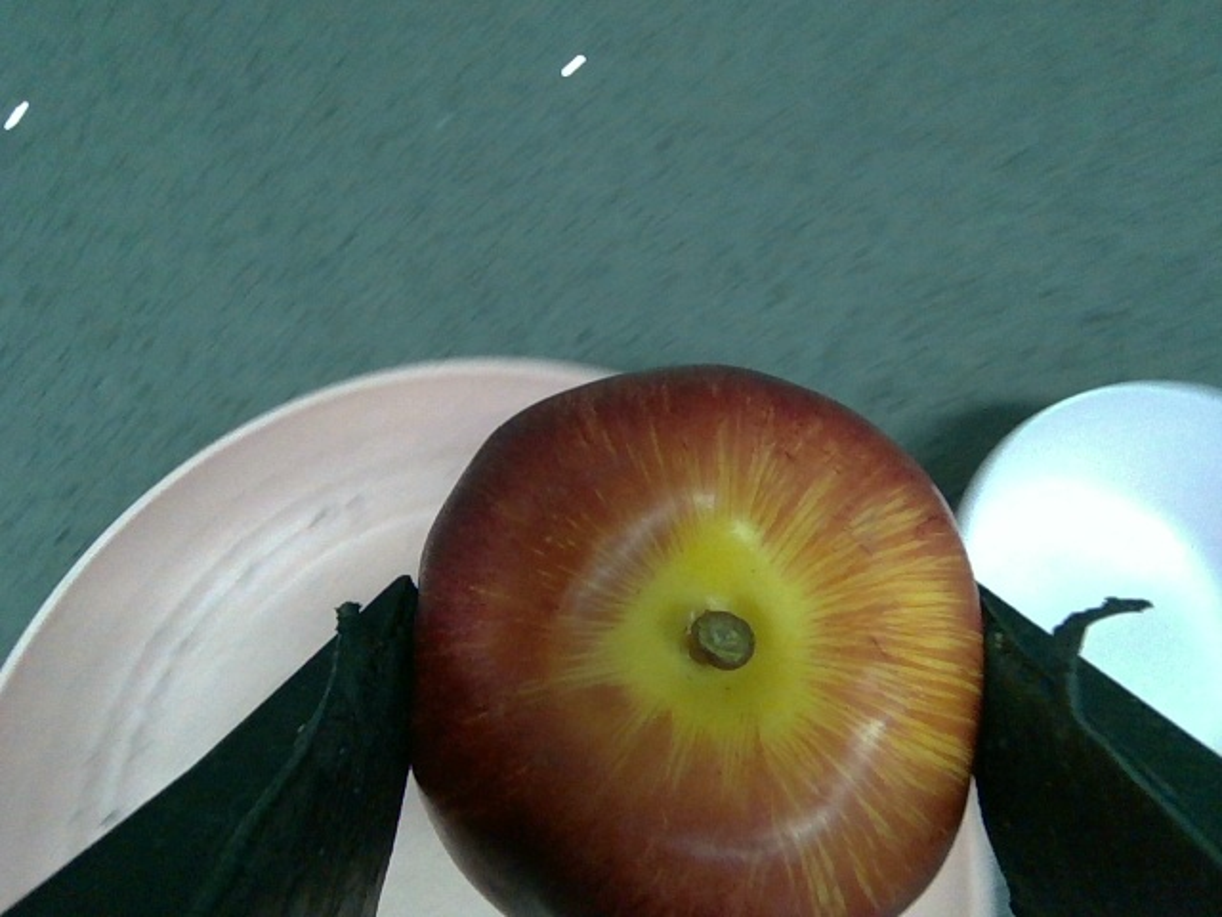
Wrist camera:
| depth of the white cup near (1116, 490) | 212 mm |
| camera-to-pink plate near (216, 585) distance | 183 mm |
